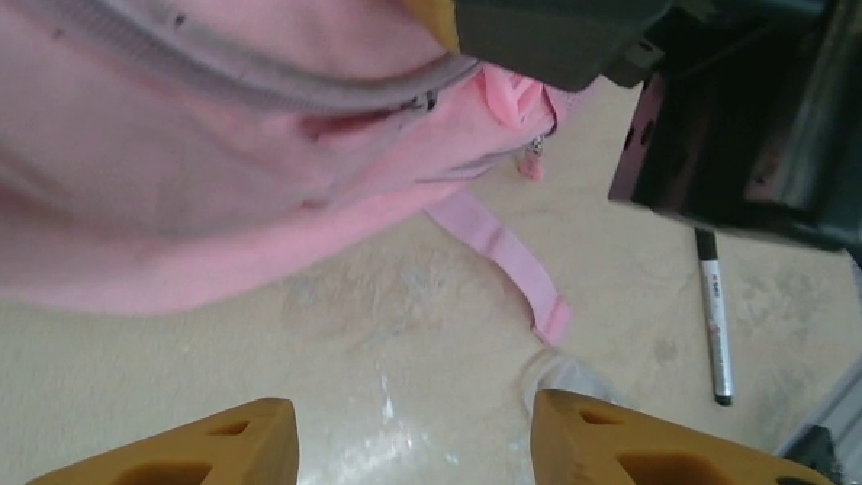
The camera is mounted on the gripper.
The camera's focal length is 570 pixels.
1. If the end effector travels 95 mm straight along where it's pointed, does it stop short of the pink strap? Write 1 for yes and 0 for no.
1
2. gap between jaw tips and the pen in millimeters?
Approximately 377 mm.
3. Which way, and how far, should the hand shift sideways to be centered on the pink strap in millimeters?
Right: 23 mm.
